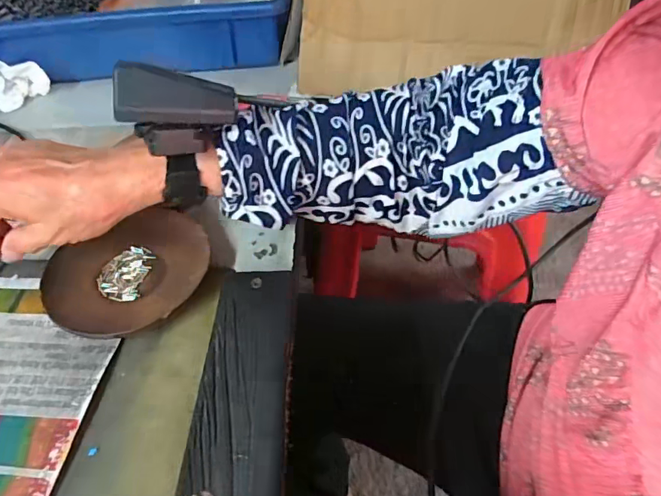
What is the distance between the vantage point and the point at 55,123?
48.3 cm

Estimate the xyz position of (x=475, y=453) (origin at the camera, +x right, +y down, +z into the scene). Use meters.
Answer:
(0.121, 0.175, 0.415)

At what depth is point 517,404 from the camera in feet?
1.181

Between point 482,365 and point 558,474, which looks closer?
point 558,474

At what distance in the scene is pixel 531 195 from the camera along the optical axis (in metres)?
0.291

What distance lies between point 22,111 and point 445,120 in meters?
0.467

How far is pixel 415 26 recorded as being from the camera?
1.462 ft

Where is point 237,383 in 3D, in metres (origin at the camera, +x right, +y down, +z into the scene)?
(-0.054, 0.078, 0.270)

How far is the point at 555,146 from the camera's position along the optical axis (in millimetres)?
252

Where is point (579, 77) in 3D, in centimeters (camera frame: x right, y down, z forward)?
(11.9, -8.2, 24.0)

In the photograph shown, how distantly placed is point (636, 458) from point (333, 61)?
400 mm

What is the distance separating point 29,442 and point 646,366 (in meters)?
0.313

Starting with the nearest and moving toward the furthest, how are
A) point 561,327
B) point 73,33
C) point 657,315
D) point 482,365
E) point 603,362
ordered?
point 657,315, point 603,362, point 561,327, point 482,365, point 73,33

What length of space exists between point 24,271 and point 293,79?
362 millimetres

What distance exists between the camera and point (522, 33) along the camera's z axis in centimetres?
42.9

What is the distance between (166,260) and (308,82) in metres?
0.255

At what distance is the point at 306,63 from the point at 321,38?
1.09 inches

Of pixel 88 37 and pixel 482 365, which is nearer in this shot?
pixel 482 365

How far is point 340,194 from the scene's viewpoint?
0.325 m

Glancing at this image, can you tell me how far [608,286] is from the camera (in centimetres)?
27.0

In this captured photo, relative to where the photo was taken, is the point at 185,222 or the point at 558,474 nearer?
the point at 558,474

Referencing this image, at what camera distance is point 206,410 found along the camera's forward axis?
0.255m

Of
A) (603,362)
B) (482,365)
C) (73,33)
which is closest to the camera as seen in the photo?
(603,362)
